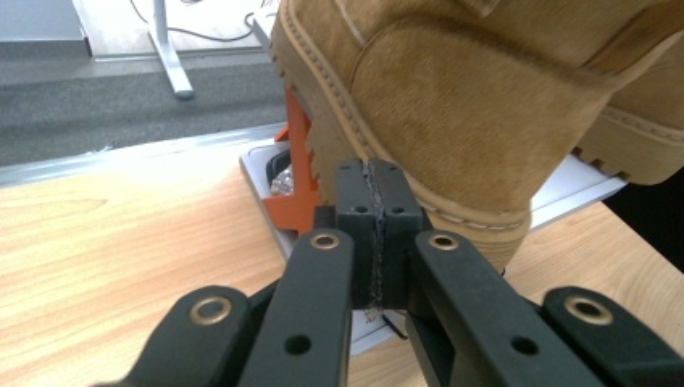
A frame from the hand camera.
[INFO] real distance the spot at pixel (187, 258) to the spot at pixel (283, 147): 17 centimeters.
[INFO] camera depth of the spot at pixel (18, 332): 25 centimeters.
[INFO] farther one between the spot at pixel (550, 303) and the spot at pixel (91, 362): The spot at pixel (91, 362).
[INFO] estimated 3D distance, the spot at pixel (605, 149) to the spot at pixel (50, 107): 148 centimeters.
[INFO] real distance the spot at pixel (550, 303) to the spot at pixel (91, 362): 30 centimeters.
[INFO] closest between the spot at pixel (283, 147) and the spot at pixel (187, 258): The spot at pixel (187, 258).
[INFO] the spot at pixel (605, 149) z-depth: 27 centimeters.
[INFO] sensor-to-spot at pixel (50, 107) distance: 115 centimeters.
